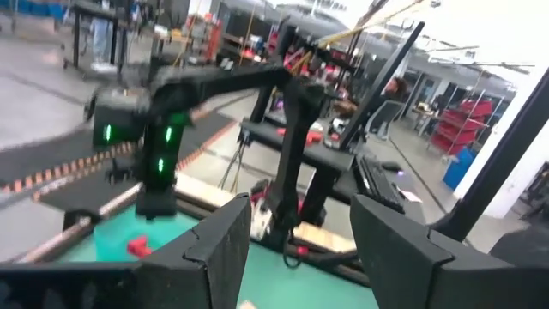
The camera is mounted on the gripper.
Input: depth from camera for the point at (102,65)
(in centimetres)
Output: The point at (102,65) sits about 389 cm away.
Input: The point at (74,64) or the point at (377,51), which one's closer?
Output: The point at (74,64) sits closer.
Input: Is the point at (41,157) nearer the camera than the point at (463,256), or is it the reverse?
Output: The nearer one is the point at (463,256).
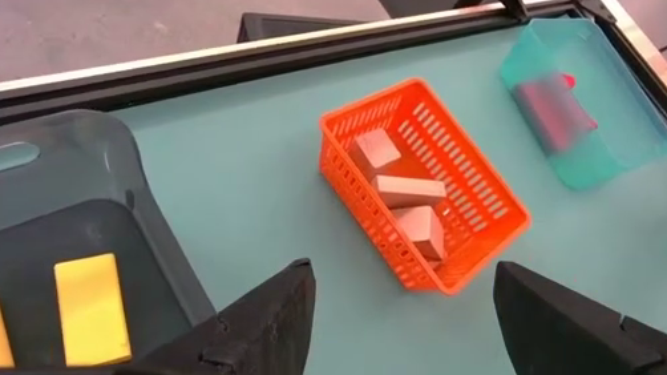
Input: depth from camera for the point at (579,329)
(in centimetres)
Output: The point at (579,329) sits about 7 cm away.
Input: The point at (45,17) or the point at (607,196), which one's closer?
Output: The point at (607,196) sits closer.
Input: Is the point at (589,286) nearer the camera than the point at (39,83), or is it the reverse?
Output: The nearer one is the point at (39,83).
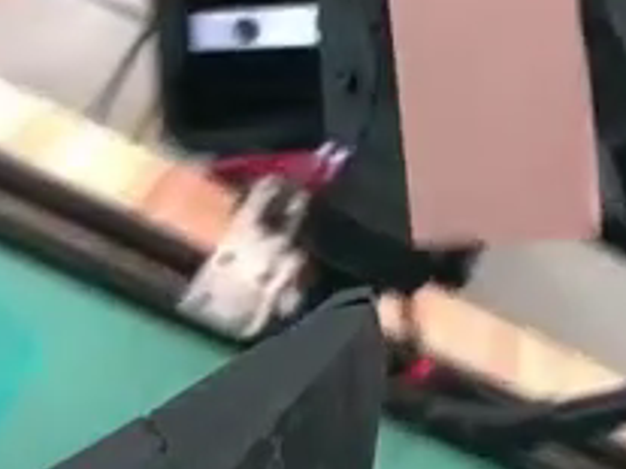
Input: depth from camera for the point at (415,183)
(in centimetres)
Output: The point at (415,183) sits about 16 cm away.
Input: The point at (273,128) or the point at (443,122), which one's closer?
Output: The point at (443,122) sits closer.
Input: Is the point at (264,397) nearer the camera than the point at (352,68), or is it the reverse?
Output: The nearer one is the point at (264,397).
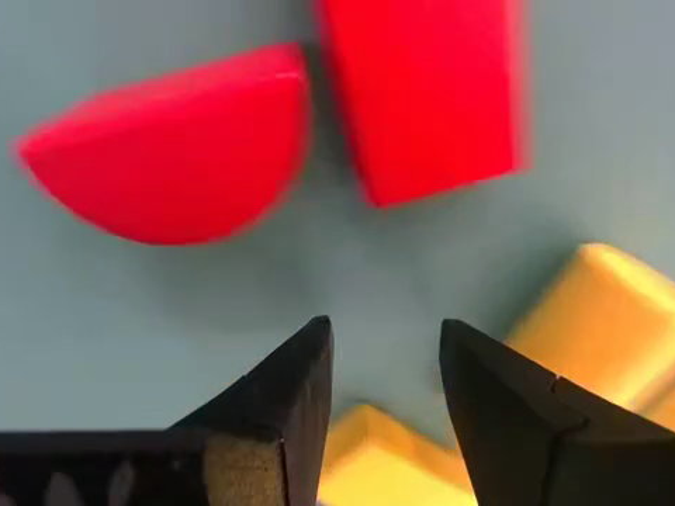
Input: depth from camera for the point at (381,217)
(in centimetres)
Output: The point at (381,217) sits about 10 cm away.
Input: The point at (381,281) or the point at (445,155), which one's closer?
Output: The point at (445,155) sits closer.
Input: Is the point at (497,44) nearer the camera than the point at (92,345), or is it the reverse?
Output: The nearer one is the point at (497,44).
